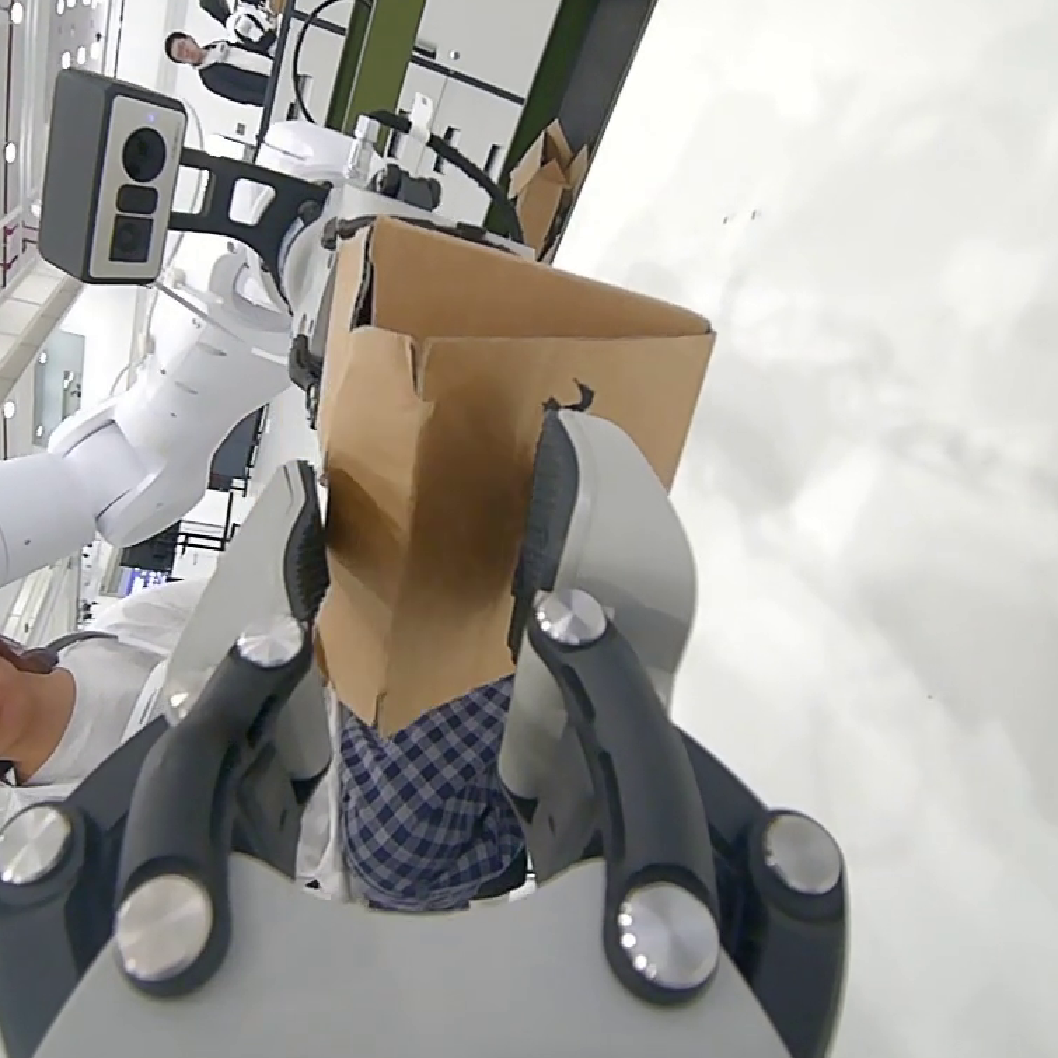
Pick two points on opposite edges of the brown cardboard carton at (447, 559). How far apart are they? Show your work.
Physical size ≈ 9.9 cm
Opposite edges: (397, 727), (537, 264)
Size in the image = √((537 − 397)² + (727 − 264)²) = 484 px
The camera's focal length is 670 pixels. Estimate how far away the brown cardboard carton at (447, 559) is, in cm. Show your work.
Depth = focal length × physical size / size in the image = 670 × 9.9 / 484 = 13.7 cm
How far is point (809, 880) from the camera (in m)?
0.063
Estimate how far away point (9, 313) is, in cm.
560.8
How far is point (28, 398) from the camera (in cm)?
550.9
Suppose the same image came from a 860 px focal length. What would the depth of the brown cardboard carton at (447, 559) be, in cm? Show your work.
Depth = focal length × physical size / size in the image = 860 × 9.9 / 484 = 17.6 cm
